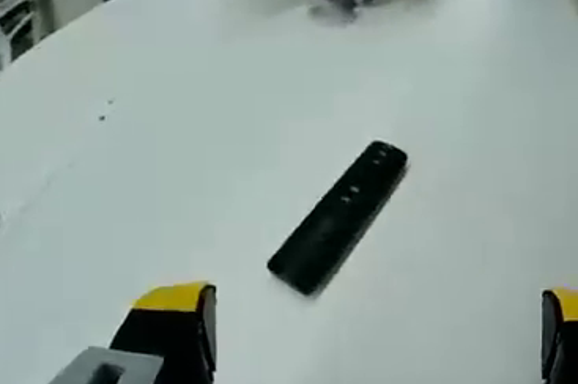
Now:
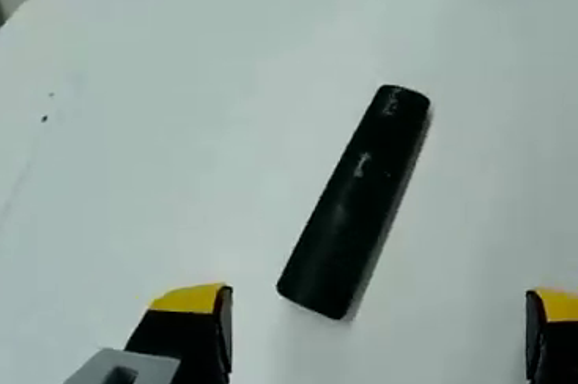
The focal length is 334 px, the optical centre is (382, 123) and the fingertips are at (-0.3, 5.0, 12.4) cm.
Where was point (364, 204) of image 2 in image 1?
[346, 219]
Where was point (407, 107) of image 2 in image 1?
[389, 159]
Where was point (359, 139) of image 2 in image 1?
[349, 176]
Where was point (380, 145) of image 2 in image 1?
[365, 182]
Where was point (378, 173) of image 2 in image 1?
[359, 201]
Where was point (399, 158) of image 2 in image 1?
[376, 193]
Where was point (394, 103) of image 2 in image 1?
[380, 154]
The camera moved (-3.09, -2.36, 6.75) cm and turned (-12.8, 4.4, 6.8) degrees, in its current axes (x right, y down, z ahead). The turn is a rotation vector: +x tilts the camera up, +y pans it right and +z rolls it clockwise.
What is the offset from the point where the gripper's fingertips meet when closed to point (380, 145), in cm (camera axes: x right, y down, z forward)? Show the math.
Match in image 1: (365, 182)
Lens distortion: small
Corrected for the turn = (365, 182) rotated by (12.8, -4.4, -6.8) degrees = (342, 110)
Disparity in x = 342 − 380 = -38 px
Pixels from centre = 342 − 382 = -40 px
Depth = (focal length × move right − pixels from centre × move ahead) / disparity = (334 × (-3.09) − (-40) × 6.75) / (-38) = (-1032.06 − (-270)) / (-38) = -762.06 / (-38) = 20.1 cm
Right of the camera = (x − centre x) × depth / focal length = (380 − 382) × 20.1 / 334 = -0.1 cm
Down from the camera = (y − centre y) × depth / focal length = (145 − 123) × 20.1 / 334 = 1.3 cm
From the fingertips = (right, down, depth) − fingertips = (-0.1, 1.3, 20.1) − (-0.3, 5.0, 12.4) = (0.2, -3.7, 7.7) cm
Would closing now pinch that exact spot? no
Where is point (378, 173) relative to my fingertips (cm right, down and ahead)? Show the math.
Match in image 1: (359, 201)
Lens distortion: small
Corrected for the turn = (359, 201) rotated by (12.8, -4.4, -6.8) degrees = (339, 129)
Disparity in y = 129 − 173 = -44 px
Pixels from centre = 129 − 123 = 6 px
Depth = (focal length × move down − pixels from centre × move ahead) / disparity = (334 × (-2.36) − 6 × 6.75) / (-44) = (-788.24 − 40.5) / (-44) = -828.74 / (-44) = 18.8 cm
Right of the camera = (x − centre x) × depth / focal length = (378 − 382) × 18.8 / 334 = -0.2 cm
Down from the camera = (y − centre y) × depth / focal length = (173 − 123) × 18.8 / 334 = 2.8 cm
From the fingertips = (right, down, depth) − fingertips = (-0.2, 2.8, 18.8) − (-0.3, 5.0, 12.4) = (0.1, -2.2, 6.4) cm
Would closing now pinch that exact spot? no
